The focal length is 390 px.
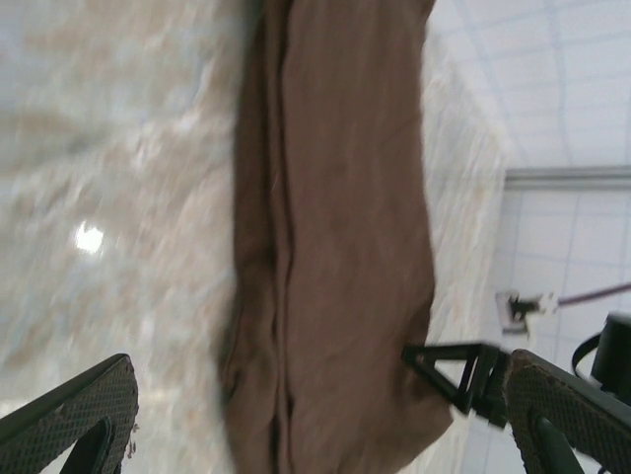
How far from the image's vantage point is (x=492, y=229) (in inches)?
27.57

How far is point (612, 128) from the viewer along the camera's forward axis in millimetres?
565

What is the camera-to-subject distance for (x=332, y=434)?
308 mm

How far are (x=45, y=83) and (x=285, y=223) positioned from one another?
0.415 ft

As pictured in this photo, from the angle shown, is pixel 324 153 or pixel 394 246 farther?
pixel 394 246

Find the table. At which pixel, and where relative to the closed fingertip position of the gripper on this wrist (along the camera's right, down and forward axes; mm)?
(119, 129), offset (-92, -84, 82)

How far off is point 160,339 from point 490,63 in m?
0.49

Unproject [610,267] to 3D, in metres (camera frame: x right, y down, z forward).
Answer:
(0.524, 0.047, 0.675)

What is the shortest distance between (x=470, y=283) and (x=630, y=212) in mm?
334

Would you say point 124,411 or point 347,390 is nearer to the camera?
point 124,411

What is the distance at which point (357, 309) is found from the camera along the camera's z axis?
316mm

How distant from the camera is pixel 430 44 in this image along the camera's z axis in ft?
1.41

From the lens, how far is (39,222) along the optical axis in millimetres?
156

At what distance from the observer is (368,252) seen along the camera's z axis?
316 millimetres

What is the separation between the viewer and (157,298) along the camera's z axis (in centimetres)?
19.9

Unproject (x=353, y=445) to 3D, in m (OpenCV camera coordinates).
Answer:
(0.034, 0.180, 0.338)

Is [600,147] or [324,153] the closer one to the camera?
[324,153]

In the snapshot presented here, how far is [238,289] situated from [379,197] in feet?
0.48
